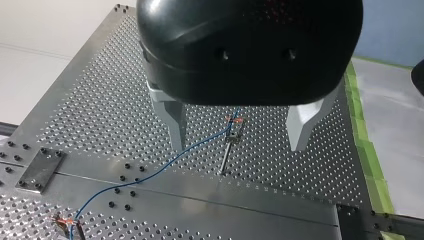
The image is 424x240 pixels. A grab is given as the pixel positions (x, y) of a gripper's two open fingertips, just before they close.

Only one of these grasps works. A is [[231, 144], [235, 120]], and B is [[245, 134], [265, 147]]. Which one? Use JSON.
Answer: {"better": "A", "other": "misses"}

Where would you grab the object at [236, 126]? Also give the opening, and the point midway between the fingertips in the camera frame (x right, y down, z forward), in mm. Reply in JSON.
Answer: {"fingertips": [[222, 121], [253, 136]], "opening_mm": 66, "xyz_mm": [42, -1, 580]}

